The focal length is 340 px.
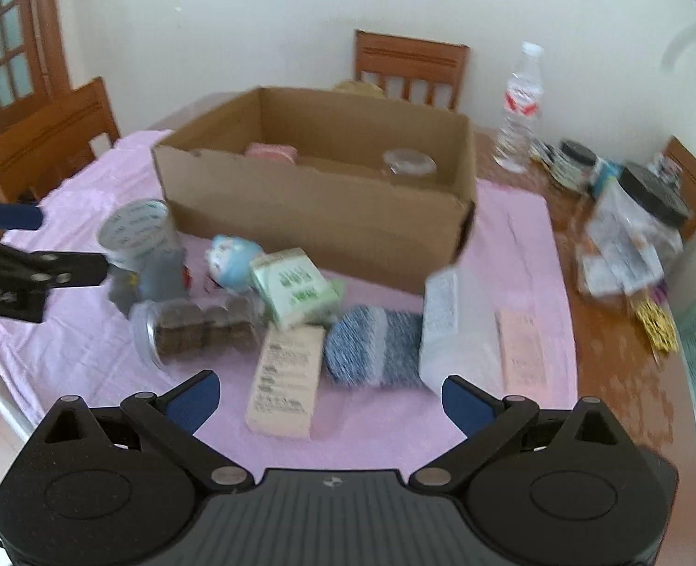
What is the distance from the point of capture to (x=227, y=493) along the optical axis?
1.96 inches

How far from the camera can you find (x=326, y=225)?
27.0 cm

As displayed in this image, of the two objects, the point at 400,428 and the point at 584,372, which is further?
the point at 584,372

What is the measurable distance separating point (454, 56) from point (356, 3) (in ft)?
1.25

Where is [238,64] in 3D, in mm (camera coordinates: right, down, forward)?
(-431, -892, 1146)

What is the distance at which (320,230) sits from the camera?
27.7 centimetres

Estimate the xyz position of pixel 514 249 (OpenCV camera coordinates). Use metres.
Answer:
(0.187, -0.039, 0.355)

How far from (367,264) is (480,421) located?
0.20 meters

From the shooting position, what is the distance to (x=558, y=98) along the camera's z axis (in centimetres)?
92.5

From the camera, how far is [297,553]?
0.120 feet

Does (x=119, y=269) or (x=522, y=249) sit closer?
(x=119, y=269)

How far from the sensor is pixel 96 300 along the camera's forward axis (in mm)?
270

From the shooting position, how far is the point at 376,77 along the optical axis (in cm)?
104.4

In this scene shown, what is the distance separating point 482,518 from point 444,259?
0.752ft

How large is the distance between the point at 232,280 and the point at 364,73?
107.3cm

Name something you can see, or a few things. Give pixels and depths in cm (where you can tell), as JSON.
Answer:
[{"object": "blue sock roll", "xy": [375, 347], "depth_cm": 21.6}, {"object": "clear jar", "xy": [191, 333]}, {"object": "beige carton", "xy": [289, 381], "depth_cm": 21.0}]

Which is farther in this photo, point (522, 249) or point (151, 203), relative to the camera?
point (522, 249)

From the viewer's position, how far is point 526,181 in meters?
0.49
